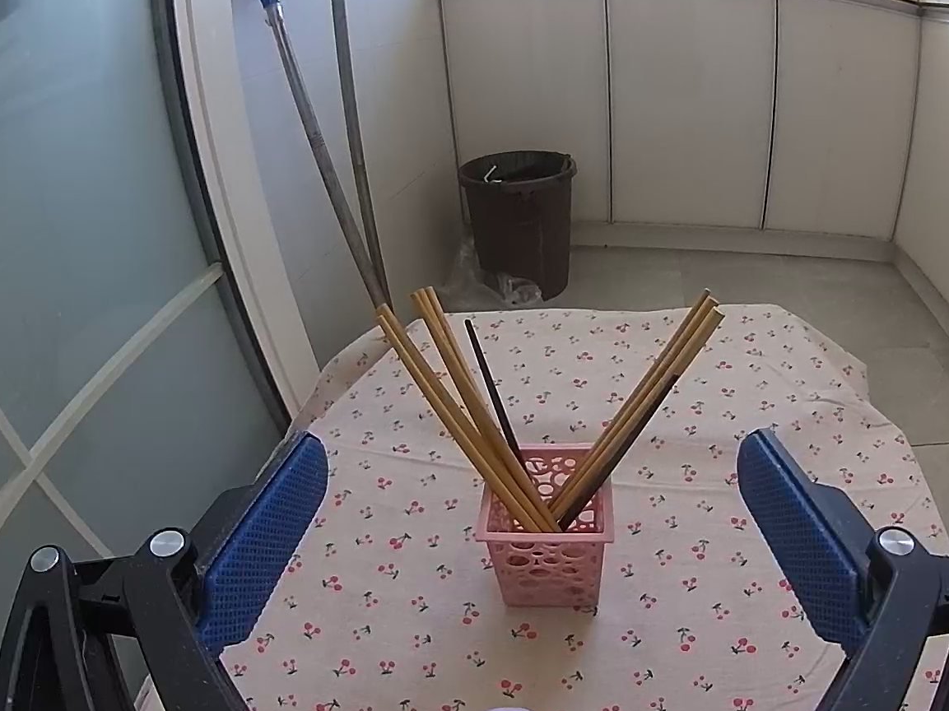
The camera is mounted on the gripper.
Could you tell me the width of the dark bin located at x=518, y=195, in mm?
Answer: around 218 millimetres
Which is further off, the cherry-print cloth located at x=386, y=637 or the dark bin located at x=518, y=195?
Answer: the dark bin
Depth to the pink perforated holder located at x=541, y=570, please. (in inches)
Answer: around 11.0 inches
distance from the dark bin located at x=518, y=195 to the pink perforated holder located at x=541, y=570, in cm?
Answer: around 81.5 centimetres
